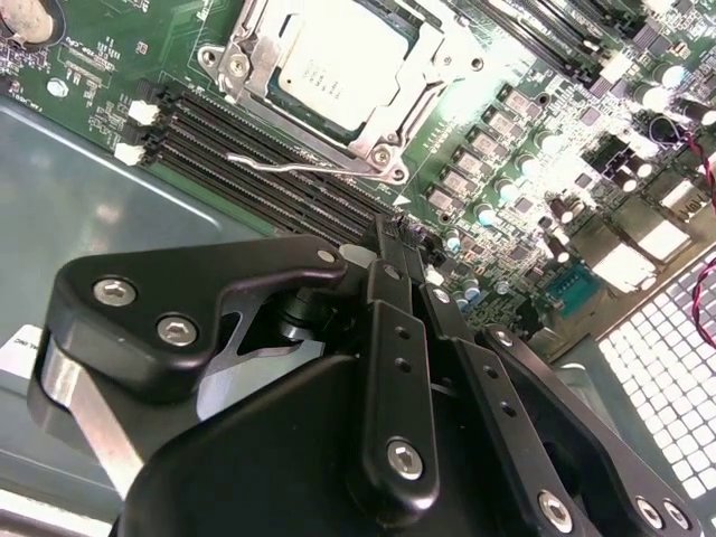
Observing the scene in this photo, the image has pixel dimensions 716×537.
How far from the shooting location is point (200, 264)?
90 millimetres

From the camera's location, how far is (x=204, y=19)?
0.568ft

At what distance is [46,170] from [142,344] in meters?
0.182

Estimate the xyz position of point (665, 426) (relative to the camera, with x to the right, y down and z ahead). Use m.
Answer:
(0.114, 0.060, 0.162)

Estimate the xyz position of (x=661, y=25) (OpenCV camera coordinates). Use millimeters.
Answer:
(115, -91, 166)

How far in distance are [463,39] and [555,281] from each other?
0.424 feet

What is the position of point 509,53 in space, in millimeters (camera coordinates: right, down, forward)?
(61, -84, 175)

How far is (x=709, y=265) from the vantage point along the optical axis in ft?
0.493

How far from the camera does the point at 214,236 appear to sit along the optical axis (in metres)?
0.210

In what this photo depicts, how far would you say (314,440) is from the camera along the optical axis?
70 mm

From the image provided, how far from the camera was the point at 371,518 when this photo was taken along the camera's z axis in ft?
0.201

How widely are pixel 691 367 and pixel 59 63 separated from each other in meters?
0.279

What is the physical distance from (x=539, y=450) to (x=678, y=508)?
3.2cm

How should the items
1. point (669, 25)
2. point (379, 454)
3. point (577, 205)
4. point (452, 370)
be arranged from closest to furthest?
point (379, 454)
point (452, 370)
point (669, 25)
point (577, 205)

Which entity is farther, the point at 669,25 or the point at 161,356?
the point at 669,25

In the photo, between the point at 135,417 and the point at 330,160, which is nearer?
the point at 135,417

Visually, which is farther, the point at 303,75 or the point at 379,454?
the point at 303,75

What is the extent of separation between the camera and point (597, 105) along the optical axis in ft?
0.604

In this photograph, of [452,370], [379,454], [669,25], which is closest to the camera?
[379,454]

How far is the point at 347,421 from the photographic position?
75 millimetres

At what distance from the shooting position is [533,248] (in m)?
0.222

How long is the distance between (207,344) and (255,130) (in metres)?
0.144
